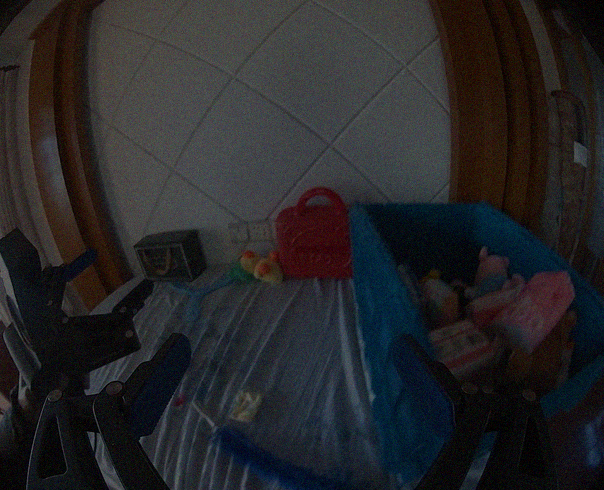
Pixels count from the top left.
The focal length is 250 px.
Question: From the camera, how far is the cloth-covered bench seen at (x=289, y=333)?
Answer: Close to 0.631 m.

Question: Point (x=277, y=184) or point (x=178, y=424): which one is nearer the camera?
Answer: Point (x=178, y=424) is closer to the camera.

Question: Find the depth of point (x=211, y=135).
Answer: 0.744 m or so.

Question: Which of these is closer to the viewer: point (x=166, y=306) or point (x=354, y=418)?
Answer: Point (x=354, y=418) is in front.

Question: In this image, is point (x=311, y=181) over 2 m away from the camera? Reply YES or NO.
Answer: NO.

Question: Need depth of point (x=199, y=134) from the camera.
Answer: It's 0.741 m away.

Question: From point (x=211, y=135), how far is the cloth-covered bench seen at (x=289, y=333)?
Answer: It comes to 0.687 m.

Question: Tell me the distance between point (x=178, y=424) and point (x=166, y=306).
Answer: I get 0.489 m.

